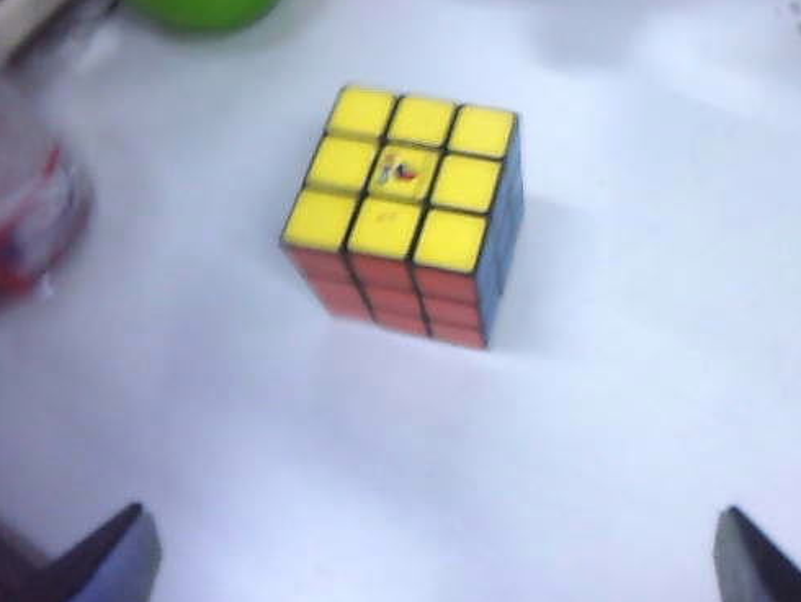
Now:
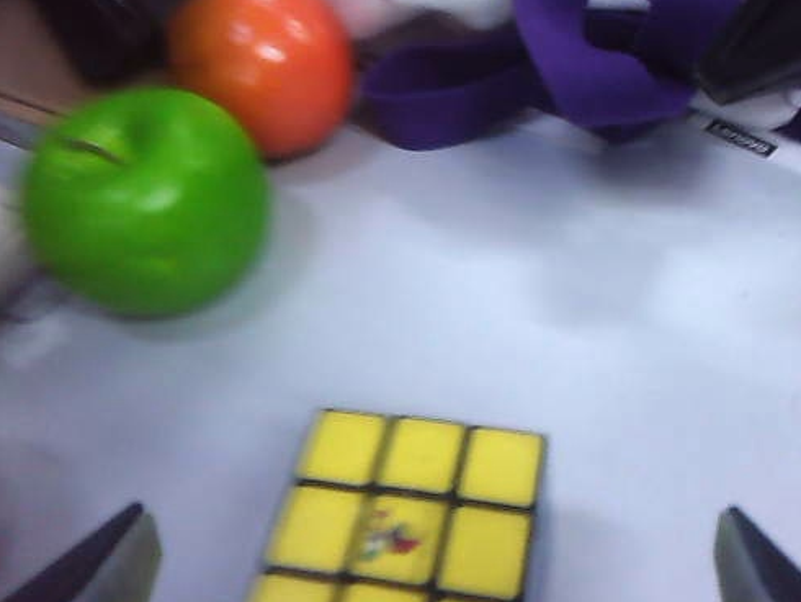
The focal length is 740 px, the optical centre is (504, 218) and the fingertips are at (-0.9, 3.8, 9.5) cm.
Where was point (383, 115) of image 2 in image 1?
out of view
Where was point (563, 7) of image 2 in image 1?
out of view
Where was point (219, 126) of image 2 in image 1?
out of view
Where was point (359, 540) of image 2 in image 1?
[374, 171]
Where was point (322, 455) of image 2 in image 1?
[346, 117]
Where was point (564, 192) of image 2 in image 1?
out of view
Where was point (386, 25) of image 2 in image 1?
out of view
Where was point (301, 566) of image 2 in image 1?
[332, 185]
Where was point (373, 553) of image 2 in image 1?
[384, 180]
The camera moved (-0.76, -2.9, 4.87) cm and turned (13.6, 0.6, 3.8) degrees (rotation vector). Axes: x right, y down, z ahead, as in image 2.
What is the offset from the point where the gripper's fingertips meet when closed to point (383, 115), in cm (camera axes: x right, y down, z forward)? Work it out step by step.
Same point in image 1: out of view, so can't triangulate
Depth by eye ≈ 32.2 cm
Right of the camera = (x - centre x) × depth / focal length = (383 - 504) × 32.2 / 740 = -5.3 cm
Down from the camera = (y - centre y) × depth / focal length = (115 - 218) × 32.2 / 740 = -4.5 cm
From the fingertips = (right, down, depth) - fingertips = (-5.3, -4.5, 32.2) - (-0.9, 3.8, 9.5) = (-4.4, -8.3, 22.7) cm
Between the fingers? no
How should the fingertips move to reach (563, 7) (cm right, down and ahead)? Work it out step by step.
Same point in image 1: out of view, so can't triangulate
Depth by eye ≈ 27.5 cm
Right of the camera = (x - centre x) × depth / focal length = (563 - 504) × 27.5 / 740 = 2.2 cm
Down from the camera = (y - centre y) × depth / focal length = (7 - 218) × 27.5 / 740 = -7.8 cm
From the fingertips = (right, down, depth) - fingertips = (2.2, -7.8, 27.5) - (-0.9, 3.8, 9.5) = (3.1, -11.6, 18.0) cm
Between the fingers? no
